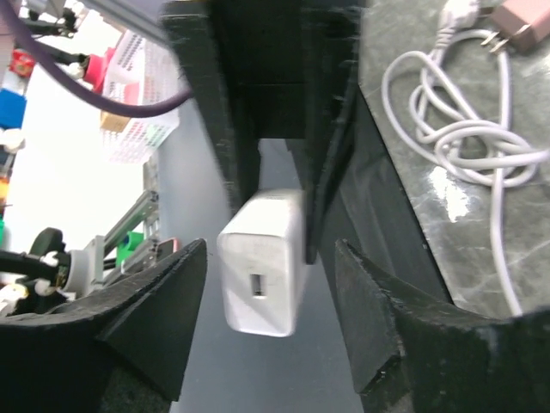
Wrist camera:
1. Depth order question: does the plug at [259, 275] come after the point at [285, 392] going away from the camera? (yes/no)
No
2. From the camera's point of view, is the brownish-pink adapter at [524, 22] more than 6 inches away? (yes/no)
Yes
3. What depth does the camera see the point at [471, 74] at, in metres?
0.320 metres
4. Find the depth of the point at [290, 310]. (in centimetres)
15.0 centimetres
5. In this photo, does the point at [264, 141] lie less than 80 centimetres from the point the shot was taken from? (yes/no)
Yes
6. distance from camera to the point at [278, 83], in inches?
6.7 inches
